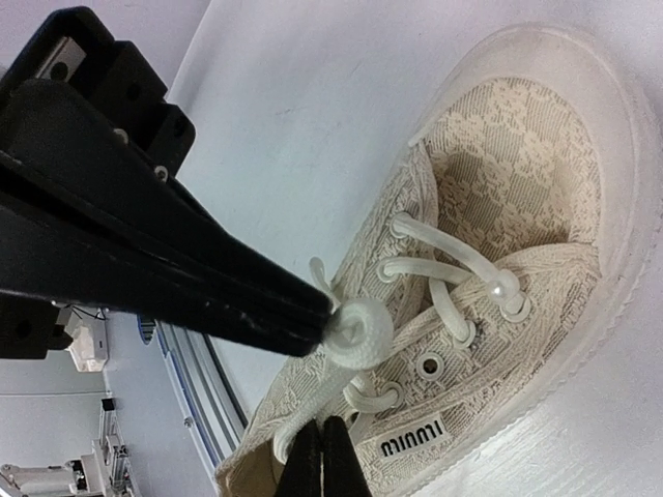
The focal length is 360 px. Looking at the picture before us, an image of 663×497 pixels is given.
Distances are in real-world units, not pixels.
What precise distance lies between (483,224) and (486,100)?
0.041 m

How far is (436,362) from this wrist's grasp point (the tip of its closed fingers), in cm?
3.6

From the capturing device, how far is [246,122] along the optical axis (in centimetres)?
30.1

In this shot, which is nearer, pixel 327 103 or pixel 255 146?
pixel 327 103

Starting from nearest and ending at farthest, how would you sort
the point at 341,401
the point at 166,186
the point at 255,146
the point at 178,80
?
the point at 166,186, the point at 341,401, the point at 255,146, the point at 178,80

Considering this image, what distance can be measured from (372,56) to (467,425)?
20.1 cm

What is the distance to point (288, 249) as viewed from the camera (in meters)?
0.241

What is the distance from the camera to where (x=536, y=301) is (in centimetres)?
8.6

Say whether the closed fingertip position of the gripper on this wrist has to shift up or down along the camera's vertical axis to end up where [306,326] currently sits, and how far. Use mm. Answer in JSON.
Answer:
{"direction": "up", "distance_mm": 35}

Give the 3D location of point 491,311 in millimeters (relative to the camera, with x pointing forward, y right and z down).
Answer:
(92, 47, 17)

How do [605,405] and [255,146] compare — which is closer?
[605,405]

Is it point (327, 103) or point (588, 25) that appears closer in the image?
point (588, 25)

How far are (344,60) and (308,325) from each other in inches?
7.92

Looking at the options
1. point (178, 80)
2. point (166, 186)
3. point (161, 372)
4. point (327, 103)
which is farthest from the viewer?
point (178, 80)

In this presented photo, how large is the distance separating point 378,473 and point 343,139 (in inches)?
7.01

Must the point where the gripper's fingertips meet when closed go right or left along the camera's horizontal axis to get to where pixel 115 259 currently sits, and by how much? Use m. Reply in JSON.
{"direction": "left", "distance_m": 0.040}

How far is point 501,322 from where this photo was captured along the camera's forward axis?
0.090m

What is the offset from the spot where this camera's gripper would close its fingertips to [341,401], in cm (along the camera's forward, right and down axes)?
(1.7, 0.3, -0.1)

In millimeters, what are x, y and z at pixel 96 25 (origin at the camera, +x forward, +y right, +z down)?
(76, -67, -66)

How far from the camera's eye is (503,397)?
9.0 centimetres

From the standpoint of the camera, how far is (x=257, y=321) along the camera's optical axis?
2.59 inches

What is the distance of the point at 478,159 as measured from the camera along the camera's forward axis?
11.0cm

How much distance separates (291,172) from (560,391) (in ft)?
0.682

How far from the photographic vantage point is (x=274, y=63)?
0.912 feet

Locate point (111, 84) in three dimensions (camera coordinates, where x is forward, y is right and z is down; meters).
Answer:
(0.093, -0.069, -0.053)

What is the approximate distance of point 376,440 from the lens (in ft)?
0.336

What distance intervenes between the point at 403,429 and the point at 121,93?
14.3cm
